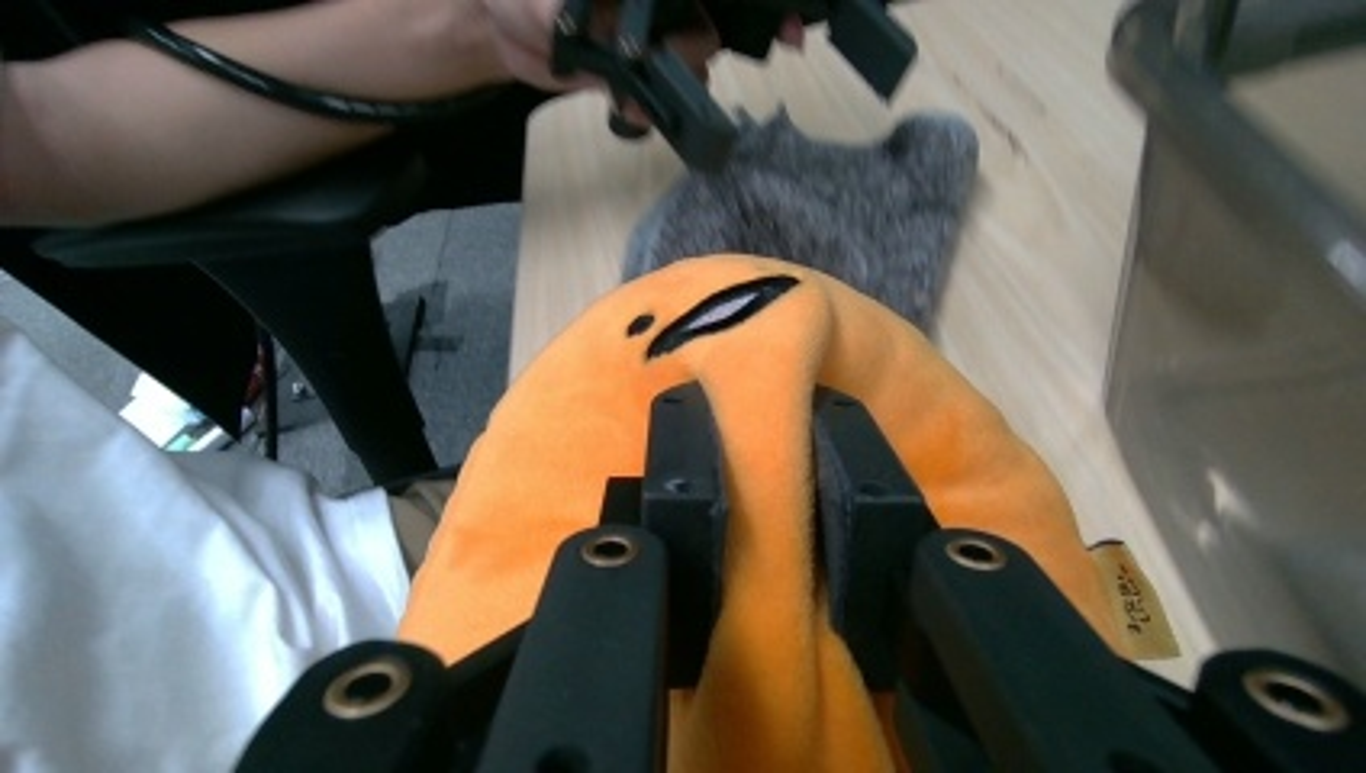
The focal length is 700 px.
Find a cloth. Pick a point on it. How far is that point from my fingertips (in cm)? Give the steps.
Where the fingertips would meet: at (738, 427), depth: about 11.2 cm
Cloth: at (842, 207), depth: about 30.2 cm
Ahead = object depth - fingertip depth = 30.2 - 11.2 = 19.0 cm
Right of the fingertips: about 6.0 cm
Down from the fingertips: about -8.4 cm
Straight-line distance = sqrt(ahead^2 + right^2 + down^2) = sqrt(19.0^2 + 6.0^2 + (-8.4)^2) = 21.6 cm
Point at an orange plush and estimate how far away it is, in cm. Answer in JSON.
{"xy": [736, 323], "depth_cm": 11.6}
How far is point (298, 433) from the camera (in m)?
1.34
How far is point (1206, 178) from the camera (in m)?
0.13
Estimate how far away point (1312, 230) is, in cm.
11.0
